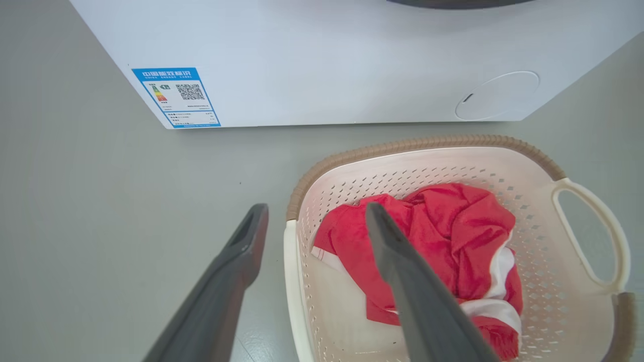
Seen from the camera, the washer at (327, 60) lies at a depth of 27cm.
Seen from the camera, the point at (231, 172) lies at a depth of 37cm.
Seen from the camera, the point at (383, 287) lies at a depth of 29cm.
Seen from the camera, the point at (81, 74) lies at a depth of 41cm.
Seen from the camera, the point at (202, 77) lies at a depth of 28cm.
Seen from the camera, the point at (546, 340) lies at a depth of 24cm.
